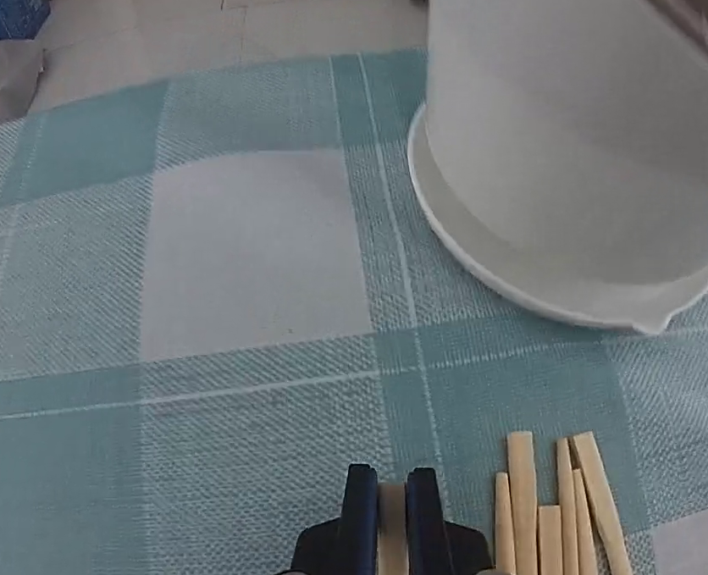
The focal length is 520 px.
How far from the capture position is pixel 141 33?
0.91 metres

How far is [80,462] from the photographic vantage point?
0.431ft

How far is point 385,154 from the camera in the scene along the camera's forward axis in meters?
0.18

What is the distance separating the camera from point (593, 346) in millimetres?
149

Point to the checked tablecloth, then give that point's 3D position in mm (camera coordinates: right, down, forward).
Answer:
[220, 288], at (-41, 0, 159)

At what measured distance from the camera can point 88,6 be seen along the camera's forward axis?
98.9 centimetres

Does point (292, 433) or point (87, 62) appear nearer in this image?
point (292, 433)

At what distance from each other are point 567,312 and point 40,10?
1.33m

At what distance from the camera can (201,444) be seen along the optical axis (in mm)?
136

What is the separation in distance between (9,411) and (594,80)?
17.7cm

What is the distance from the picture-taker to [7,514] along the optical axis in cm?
12.2

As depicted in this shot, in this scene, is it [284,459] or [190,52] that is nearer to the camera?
[284,459]

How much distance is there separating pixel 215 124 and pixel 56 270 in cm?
8.1

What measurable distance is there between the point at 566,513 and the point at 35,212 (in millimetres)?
209

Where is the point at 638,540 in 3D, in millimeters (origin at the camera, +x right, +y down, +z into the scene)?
(81, 70, 120)

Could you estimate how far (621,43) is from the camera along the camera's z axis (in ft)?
0.22

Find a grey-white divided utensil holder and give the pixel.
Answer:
[601, 118]

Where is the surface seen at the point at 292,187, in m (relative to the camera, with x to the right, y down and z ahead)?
(-0.021, -0.035, 0.177)

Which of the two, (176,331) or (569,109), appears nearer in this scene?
(569,109)
